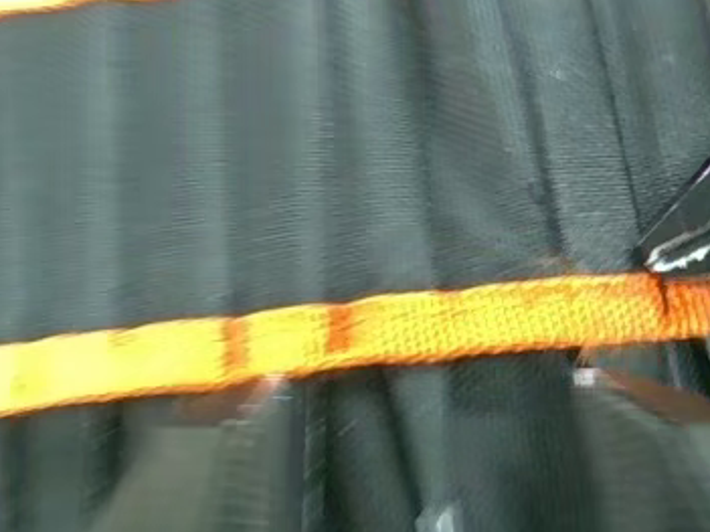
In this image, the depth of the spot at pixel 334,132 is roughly 13.0 centimetres.
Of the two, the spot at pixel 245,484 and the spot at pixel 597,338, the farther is the spot at pixel 597,338.
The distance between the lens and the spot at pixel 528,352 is 11.7 centimetres.
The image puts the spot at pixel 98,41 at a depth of 14.1 centimetres.
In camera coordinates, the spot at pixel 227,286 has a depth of 12.4 centimetres.
